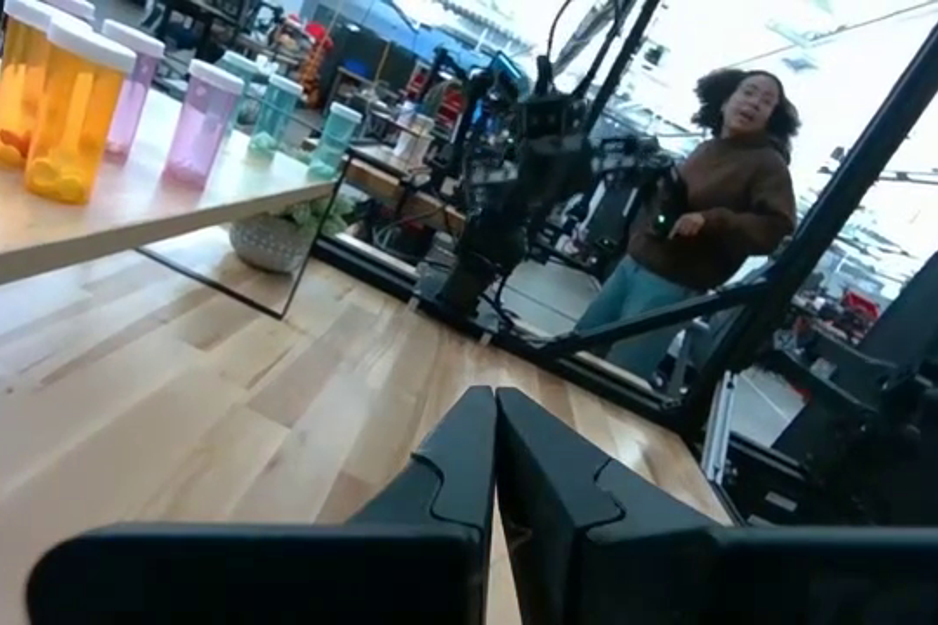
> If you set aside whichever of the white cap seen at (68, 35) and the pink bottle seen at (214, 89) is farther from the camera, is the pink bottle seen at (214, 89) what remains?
no
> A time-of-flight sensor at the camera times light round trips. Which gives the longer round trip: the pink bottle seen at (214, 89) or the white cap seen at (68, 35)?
the pink bottle
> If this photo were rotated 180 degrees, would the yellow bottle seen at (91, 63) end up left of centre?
no
